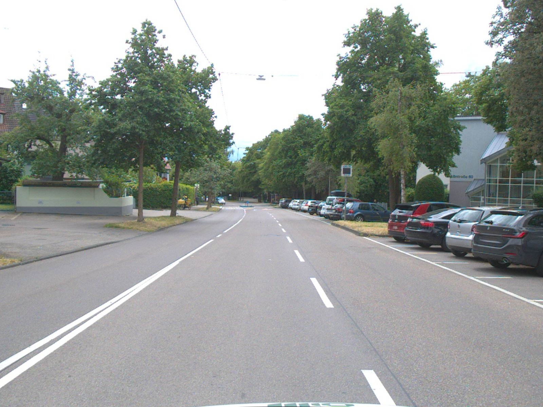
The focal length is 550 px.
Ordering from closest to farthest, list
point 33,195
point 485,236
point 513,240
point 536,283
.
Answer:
point 536,283 < point 513,240 < point 485,236 < point 33,195

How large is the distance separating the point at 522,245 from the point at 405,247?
689 cm

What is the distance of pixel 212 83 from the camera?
123ft

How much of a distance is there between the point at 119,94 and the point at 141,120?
10.2 ft

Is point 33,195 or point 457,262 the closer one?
point 457,262

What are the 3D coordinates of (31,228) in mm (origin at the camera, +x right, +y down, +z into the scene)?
(-10221, 998, 23528)

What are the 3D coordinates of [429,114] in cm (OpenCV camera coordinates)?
(1068, -576, 3677)

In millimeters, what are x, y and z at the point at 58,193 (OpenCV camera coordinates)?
(-14122, -627, 36591)

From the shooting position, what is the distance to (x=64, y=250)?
1580 cm

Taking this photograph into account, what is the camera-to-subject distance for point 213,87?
123ft

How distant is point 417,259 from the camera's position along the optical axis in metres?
14.3

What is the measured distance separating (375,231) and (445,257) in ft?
26.4

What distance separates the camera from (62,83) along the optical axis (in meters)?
37.2

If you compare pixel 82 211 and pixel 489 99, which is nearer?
pixel 489 99

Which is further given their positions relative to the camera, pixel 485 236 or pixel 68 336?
pixel 485 236

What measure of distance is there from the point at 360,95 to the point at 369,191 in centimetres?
4102

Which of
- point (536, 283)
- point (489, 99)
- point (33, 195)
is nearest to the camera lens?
point (536, 283)

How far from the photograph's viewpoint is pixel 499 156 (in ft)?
147

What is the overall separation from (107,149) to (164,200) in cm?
3738

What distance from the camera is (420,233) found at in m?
17.5

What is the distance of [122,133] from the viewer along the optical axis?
82.4ft

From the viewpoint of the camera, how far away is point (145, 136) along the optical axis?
2557 cm

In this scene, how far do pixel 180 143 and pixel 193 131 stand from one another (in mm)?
6738
